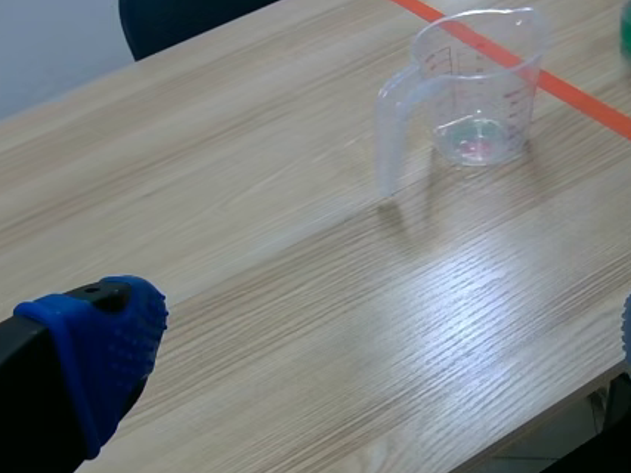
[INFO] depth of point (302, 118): 538 millimeters.
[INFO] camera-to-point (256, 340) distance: 374 millimeters.
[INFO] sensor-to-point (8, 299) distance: 456 millimeters.
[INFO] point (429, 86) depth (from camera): 393 millimeters.
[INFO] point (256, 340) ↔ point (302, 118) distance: 241 millimeters.
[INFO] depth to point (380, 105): 400 millimeters.
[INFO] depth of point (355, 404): 326 millimeters.
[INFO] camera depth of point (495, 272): 368 millimeters.
